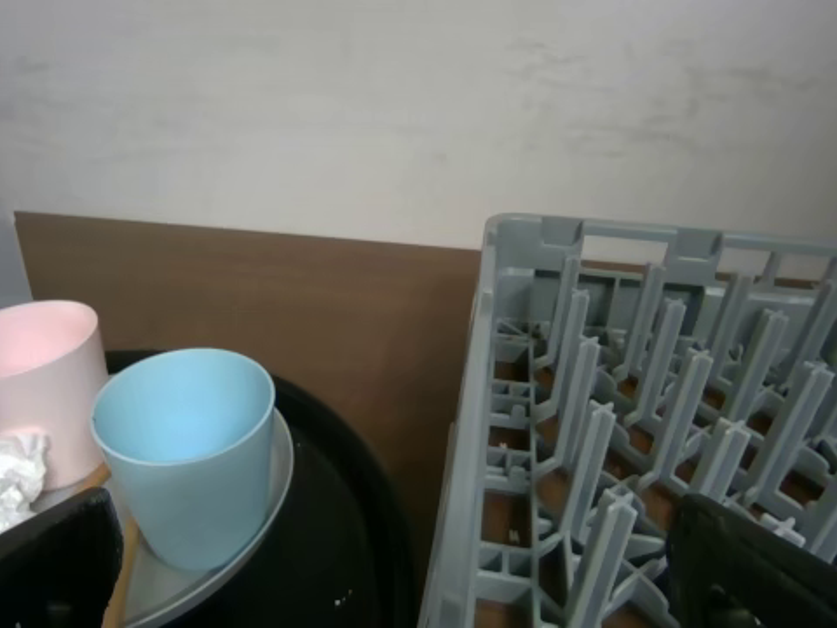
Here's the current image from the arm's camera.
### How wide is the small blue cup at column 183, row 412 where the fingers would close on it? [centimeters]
6.6

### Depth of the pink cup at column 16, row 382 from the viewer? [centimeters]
26.1

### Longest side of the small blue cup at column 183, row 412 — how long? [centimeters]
9.7

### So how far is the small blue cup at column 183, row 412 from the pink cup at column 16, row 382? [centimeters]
7.6

